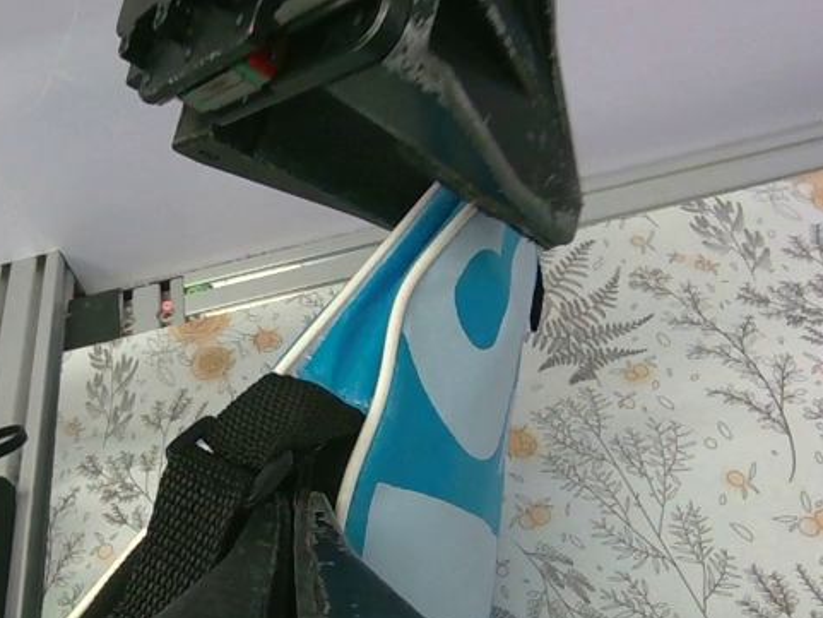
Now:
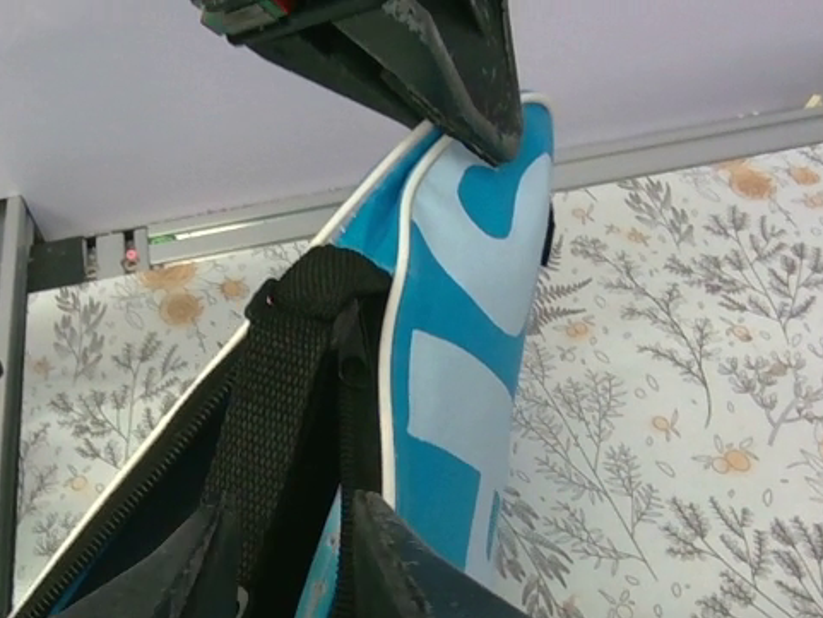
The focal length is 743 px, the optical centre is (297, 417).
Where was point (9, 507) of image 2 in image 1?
[36, 578]
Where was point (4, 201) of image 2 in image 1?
[43, 257]
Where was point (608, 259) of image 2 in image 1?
[671, 291]
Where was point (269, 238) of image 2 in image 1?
[305, 283]
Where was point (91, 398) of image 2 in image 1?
[120, 460]
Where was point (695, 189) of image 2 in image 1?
[771, 207]
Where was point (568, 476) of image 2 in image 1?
[629, 541]
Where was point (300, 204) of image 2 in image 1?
[342, 243]
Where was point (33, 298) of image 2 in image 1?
[67, 357]
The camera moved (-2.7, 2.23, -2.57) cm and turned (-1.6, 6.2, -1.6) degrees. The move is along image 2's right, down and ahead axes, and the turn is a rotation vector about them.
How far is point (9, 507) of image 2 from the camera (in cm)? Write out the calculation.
In image 1: (36, 578)
Lens distortion: small
Without the rotation = (36, 578) rotated by (1.6, -6.2, 1.6) degrees = (-61, 554)
Disparity in x = -61 - 9 = -70 px
Pixels from centre = -61 - 297 = -358 px
Depth = (focal length × move right - pixels from centre × move ahead) / disparity = (743 × (-2.7) - (-358) × (-2.57)) / (-70) = (-2006.1 - 920.06) / (-70) = -2926.16 / (-70) = 41.8 cm
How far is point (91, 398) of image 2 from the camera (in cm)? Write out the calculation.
In image 1: (120, 460)
Lens distortion: small
Without the rotation = (120, 460) rotated by (1.6, -6.2, 1.6) degrees = (32, 434)
Disparity in x = 32 - 91 = -59 px
Pixels from centre = 32 - 297 = -265 px
Depth = (focal length × move right - pixels from centre × move ahead) / disparity = (743 × (-2.7) - (-265) × (-2.57)) / (-59) = (-2006.1 - 681.05) / (-59) = -2687.15 / (-59) = 45.5 cm
